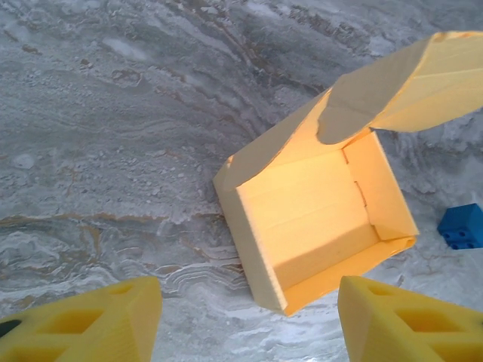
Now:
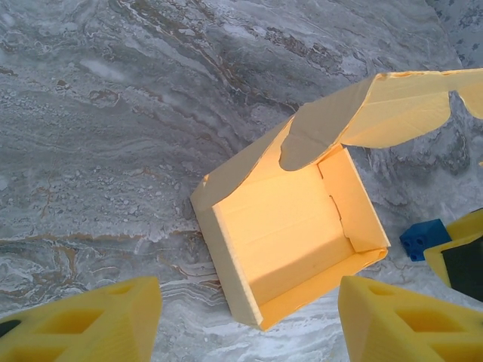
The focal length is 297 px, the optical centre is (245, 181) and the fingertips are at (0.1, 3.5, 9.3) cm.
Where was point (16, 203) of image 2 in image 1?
[42, 181]
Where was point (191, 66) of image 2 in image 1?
[213, 46]
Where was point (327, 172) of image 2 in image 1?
[352, 157]
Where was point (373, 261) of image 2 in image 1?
[400, 249]
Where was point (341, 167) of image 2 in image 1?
[368, 151]
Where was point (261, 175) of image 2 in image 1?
[287, 157]
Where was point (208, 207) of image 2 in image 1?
[233, 188]
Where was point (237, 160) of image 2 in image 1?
[263, 139]
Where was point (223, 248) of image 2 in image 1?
[246, 232]
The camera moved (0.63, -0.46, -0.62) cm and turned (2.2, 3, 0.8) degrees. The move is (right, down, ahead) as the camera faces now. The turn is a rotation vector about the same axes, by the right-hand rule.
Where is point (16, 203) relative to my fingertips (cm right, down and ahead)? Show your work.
In image 1: (42, 181)
Lens distortion: small
Corrected for the turn = (42, 181) rotated by (-2.2, -3, -0.8) degrees = (18, 196)
Shift in y = 196 - 203 = -7 px, too small to triangulate
Depth by eye: about 18.6 cm
Right of the camera: about -14.5 cm
Down from the camera: about 1.4 cm
From the fingertips = (right, down, depth) - fingertips = (-14.5, 1.4, 18.6) - (0.1, 3.5, 9.3) = (-14.6, -2.1, 9.3) cm
Between the fingers? no
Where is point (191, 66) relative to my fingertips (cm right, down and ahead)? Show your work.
In image 1: (213, 46)
Lens distortion: small
Corrected for the turn = (213, 46) rotated by (-2.2, -3, -0.8) degrees = (196, 59)
Shift in y = 59 - 66 = -7 px, too small to triangulate
Depth by eye: about 28.2 cm
Right of the camera = (x - centre x) * depth / focal length = (191 - 245) * 28.2 / 297 = -5.1 cm
Down from the camera = (y - centre y) * depth / focal length = (66 - 181) * 28.2 / 297 = -10.9 cm
From the fingertips = (right, down, depth) - fingertips = (-5.1, -10.9, 28.2) - (0.1, 3.5, 9.3) = (-5.2, -14.4, 18.9) cm
Between the fingers? no
